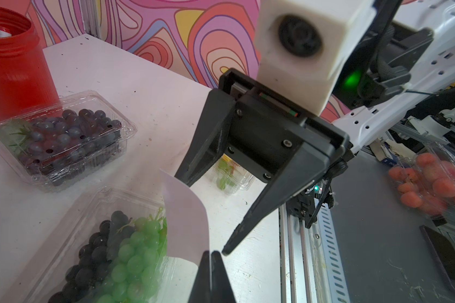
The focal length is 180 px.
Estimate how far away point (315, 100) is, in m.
0.121
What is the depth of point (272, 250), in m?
0.338
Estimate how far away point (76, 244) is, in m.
0.256
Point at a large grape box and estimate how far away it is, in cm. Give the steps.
Pixel: (56, 142)
Opposite edges: (51, 105), (75, 181)
Apparent size = √((75 − 51)² + (181 − 105)²) = 80 px
Actual size ≈ 12.9 cm
Depth = focal length × actual size / apparent size = 180 × 12.9 / 80 = 29.0 cm
